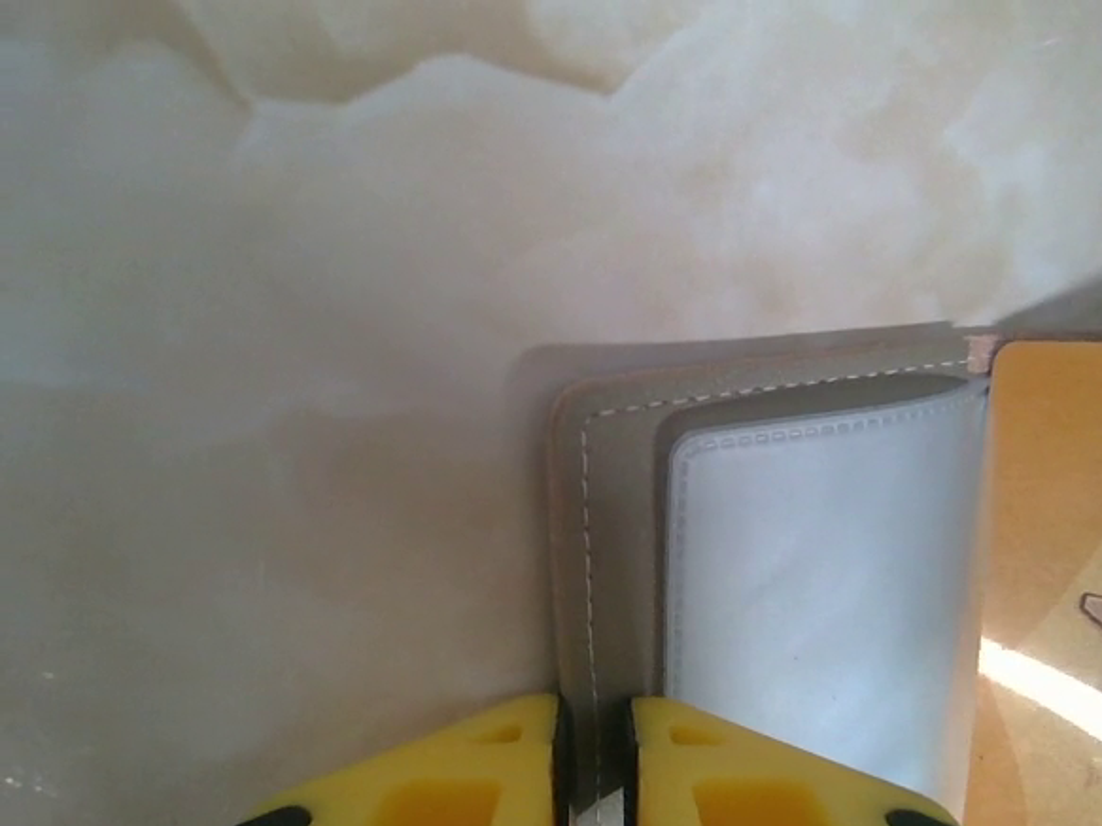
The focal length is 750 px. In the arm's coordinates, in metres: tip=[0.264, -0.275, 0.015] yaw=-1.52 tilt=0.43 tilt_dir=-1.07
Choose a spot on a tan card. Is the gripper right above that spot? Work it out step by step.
Tan card: at (1089, 774)
Spot straight below the gripper: (598, 731)
Error right in the image ~ 0.073 m
Error up in the image ~ -0.017 m
Image right, in the arm's axes = (cos(yaw), sin(yaw)) = (cos(-1.52), sin(-1.52)) = (0.051, -0.999)
Image up, in the arm's axes = (-sin(yaw), cos(yaw)) = (0.999, 0.051)
Move = error right * image right + error up * image up = 0.073 * (0.051, -0.999) + (-0.017) * (0.999, 0.051) = (-0.013, -0.074) m
Goal = tip + move = (0.264, -0.275) + (-0.013, -0.074) = (0.251, -0.349) m
Length of the move = sqrt((-0.013)**2 + (-0.074)**2) = 0.075 m
Lined up (within 0.02 m)? 0.075 >= 0.02, so no
